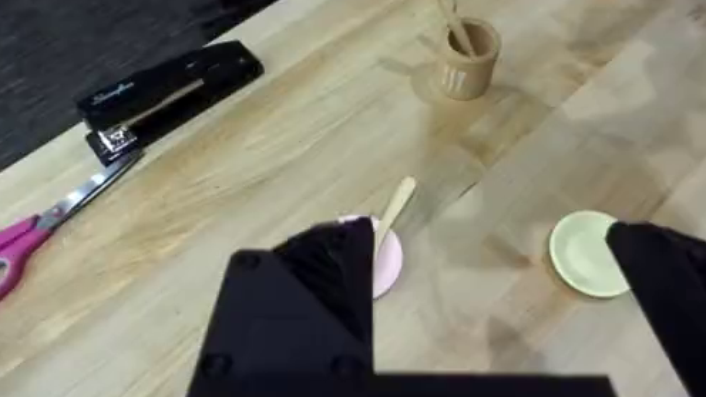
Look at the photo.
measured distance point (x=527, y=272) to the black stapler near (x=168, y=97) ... 37.0 cm
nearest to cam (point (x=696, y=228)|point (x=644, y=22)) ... point (x=696, y=228)
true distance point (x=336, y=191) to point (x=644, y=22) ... 40.7 cm
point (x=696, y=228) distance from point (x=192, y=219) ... 46.3 cm
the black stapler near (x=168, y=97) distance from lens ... 50.2 cm
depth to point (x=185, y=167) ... 50.6 cm
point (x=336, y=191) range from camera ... 49.0 cm
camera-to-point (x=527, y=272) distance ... 45.0 cm
